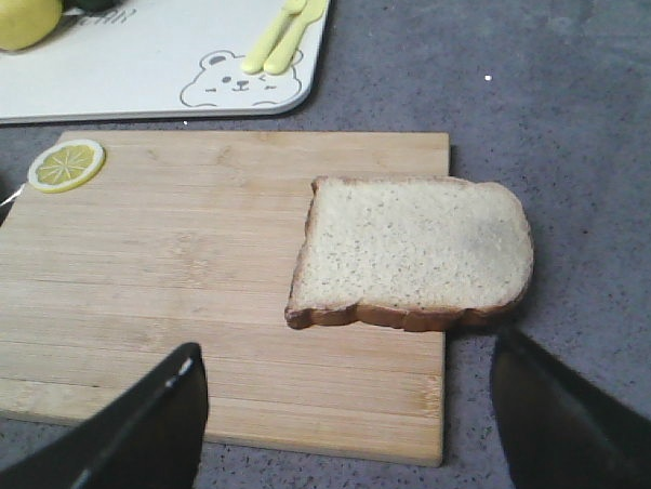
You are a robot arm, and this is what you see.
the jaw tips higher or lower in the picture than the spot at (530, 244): Lower
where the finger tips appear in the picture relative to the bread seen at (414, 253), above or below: Below
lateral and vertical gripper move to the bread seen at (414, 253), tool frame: Right by 1.5 in, then down by 2.1 in
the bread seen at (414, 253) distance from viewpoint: 12.3 in
